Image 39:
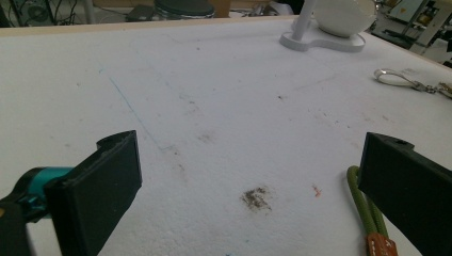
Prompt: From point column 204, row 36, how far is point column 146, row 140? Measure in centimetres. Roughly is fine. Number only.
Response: 26

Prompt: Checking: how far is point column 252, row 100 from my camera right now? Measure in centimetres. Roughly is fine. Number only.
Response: 28

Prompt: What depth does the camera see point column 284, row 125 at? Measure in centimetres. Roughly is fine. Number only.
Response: 26

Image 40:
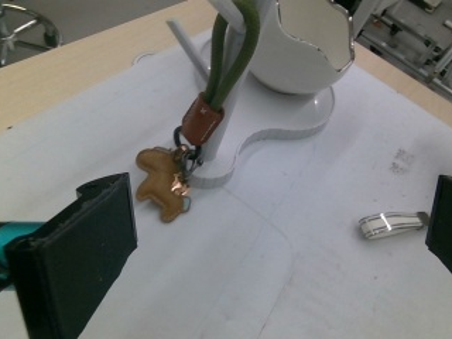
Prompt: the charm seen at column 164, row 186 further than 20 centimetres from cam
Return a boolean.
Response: True

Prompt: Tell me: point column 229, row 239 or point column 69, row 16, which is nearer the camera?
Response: point column 229, row 239

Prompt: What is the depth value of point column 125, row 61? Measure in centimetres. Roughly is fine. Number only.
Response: 35

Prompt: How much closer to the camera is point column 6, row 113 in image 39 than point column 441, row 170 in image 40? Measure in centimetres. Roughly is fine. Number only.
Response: 16

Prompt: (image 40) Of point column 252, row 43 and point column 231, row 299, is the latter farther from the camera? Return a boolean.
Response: True

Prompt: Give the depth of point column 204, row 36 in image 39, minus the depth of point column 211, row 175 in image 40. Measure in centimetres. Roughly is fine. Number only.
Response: 15

